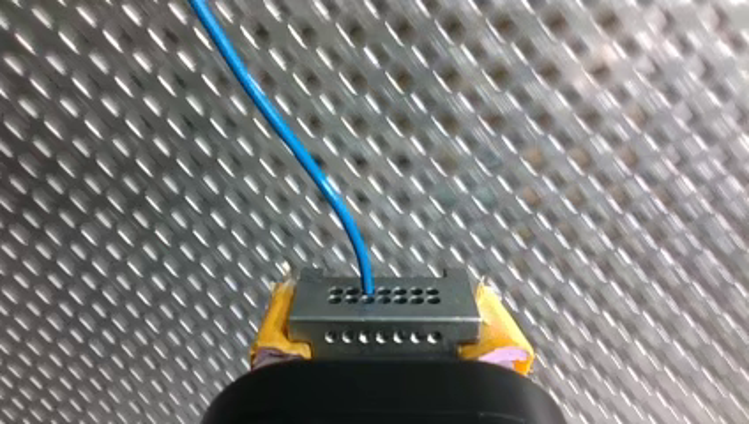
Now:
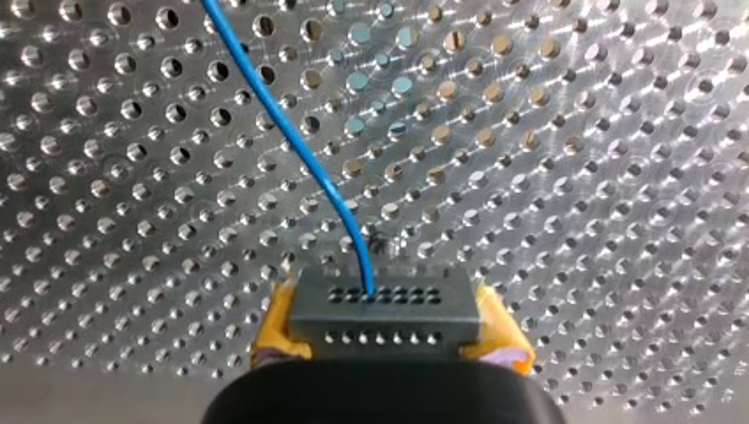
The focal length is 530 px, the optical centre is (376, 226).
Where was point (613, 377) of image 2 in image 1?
out of view
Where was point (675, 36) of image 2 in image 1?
out of view
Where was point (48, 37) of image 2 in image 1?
hidden
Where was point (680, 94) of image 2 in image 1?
out of view
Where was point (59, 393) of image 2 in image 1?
out of view
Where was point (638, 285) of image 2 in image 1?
out of view
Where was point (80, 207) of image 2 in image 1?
out of view
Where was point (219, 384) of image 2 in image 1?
out of view
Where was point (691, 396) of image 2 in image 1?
out of view
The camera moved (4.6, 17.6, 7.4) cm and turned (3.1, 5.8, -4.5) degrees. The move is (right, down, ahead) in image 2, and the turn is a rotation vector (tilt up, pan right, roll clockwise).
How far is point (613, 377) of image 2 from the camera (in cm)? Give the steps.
Same point in image 1: out of view, so can't triangulate
Depth: about 30.4 cm
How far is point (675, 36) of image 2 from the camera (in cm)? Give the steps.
Same point in image 1: out of view, so can't triangulate
Depth: about 22.3 cm
